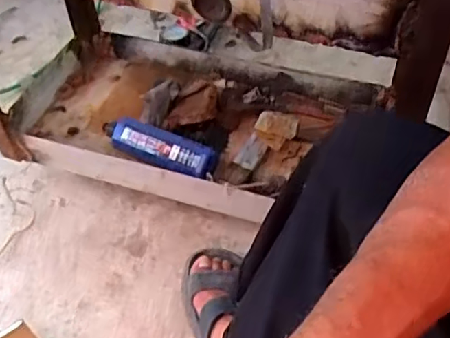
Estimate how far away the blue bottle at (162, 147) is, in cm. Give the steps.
Edges: (107, 129), (214, 168)
True size ~ 18.8 cm
Size in pixels = sqrt((214 - 107)**2 + (168 - 129)**2) = 114 px
Focal length ~ 550 px
Distance from the camera = focal length * true size / size in pixels = 550 * 18.8 / 114 = 90.7 cm
